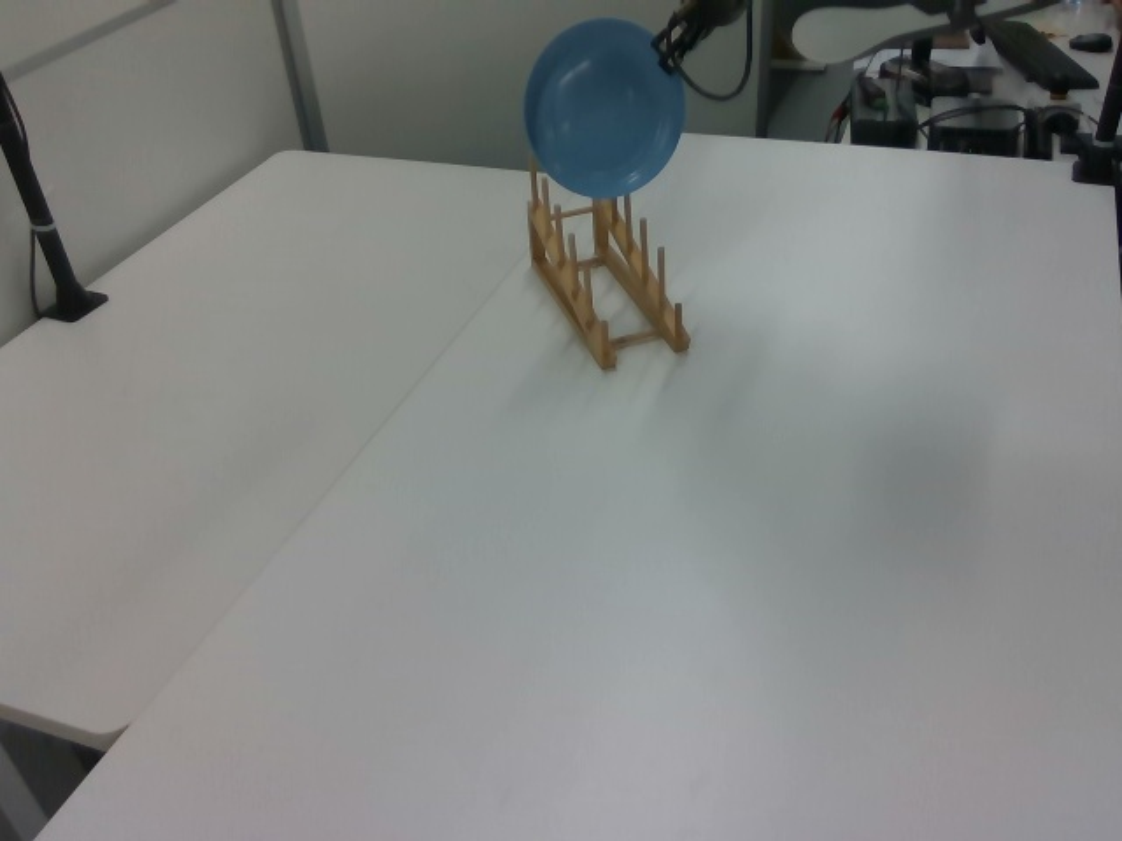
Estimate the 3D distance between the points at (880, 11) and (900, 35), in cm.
3.4
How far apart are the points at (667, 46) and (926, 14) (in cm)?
31.0
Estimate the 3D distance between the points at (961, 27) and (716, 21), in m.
0.275
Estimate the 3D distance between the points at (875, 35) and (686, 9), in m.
0.243
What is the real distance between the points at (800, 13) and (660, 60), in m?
0.308
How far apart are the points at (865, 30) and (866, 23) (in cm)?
0.7
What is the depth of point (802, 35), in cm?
95.7
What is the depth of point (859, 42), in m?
0.949
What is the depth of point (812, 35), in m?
0.951
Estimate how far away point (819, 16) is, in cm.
93.6
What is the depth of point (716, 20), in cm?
110.8
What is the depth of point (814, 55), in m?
0.971
